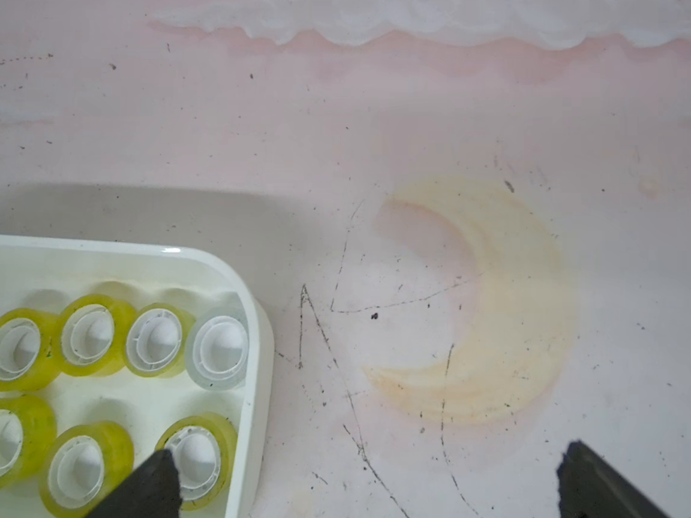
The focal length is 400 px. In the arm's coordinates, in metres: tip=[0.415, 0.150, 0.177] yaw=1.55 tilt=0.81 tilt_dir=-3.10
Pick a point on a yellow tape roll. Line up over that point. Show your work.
Yellow tape roll: at (8, 434)
Going straight down, the gripper lands at: (385, 423)
Error right in the picture ≈ -0.248 m
Error up in the picture ≈ -0.009 m
Picture right, in the arm's axes = (cos(yaw), sin(yaw)) = (cos(1.55), sin(1.55)) = (0.021, 1.000)
Picture up, in the arm's axes = (-sin(yaw), cos(yaw)) = (-1.000, 0.021)
Move = error right × picture right + error up × picture up = -0.248 × (0.021, 1.000) + (-0.009) × (-1.000, 0.021) = (0.004, -0.248) m
Target = tip + move = (0.415, 0.150) + (0.004, -0.248) = (0.419, -0.098) m
Length of the move = √(0.004² + (-0.248)²) = 0.248 m
Lined up already (within 0.02 m)? 0.248 ≥ 0.02, so no
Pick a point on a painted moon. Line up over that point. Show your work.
Painted moon: at (504, 364)
Going straight down, the gripper lands at: (385, 423)
Error right in the picture ≈ 0.073 m
Error up in the picture ≈ 0.033 m
Picture right, in the arm's axes = (cos(yaw), sin(yaw)) = (cos(1.55), sin(1.55)) = (0.021, 1.000)
Picture up, in the arm's axes = (-sin(yaw), cos(yaw)) = (-1.000, 0.021)
Move = error right × picture right + error up × picture up = 0.073 × (0.021, 1.000) + 0.033 × (-1.000, 0.021) = (-0.031, 0.074) m
Target = tip + move = (0.415, 0.150) + (-0.031, 0.074) = (0.384, 0.224) m
Length of the move = √((-0.031)² + 0.074²) = 0.080 m
Lined up already (within 0.02 m)? 0.080 ≥ 0.02, so no
